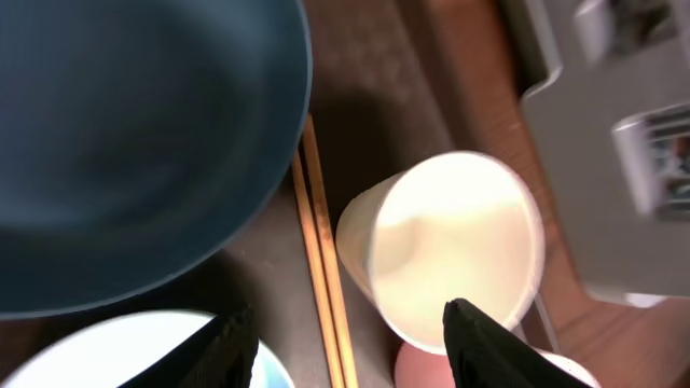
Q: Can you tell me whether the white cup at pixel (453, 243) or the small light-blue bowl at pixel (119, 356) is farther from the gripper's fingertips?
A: the small light-blue bowl
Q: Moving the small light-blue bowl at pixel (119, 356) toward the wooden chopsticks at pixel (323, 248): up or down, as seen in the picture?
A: up
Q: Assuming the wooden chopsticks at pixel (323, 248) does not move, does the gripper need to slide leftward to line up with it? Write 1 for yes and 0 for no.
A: 1
